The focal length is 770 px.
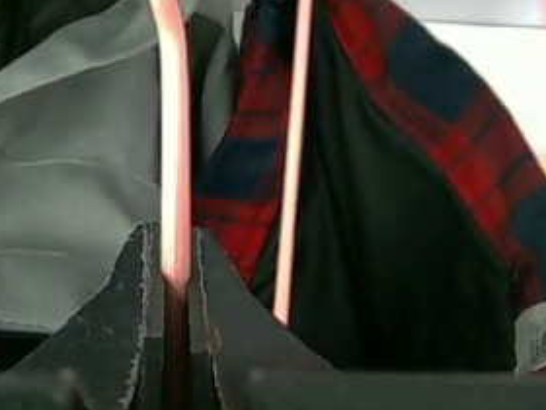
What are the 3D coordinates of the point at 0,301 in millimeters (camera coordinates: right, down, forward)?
(-80, 29, 221)

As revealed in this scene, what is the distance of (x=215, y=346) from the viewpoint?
8.8cm

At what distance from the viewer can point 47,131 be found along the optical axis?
26.3 centimetres

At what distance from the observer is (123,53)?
228 mm

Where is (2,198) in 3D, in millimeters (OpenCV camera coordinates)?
(-91, -2, 251)

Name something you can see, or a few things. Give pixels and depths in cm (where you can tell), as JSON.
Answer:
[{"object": "hanger", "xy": [295, 59]}, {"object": "grey garment", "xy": [4, 176], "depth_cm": 25.2}]

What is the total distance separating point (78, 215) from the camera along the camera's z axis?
0.870 feet

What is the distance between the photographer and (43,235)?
0.834ft

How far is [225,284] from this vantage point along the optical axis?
0.11 meters

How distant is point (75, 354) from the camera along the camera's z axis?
0.09 m

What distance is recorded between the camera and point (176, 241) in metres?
0.13
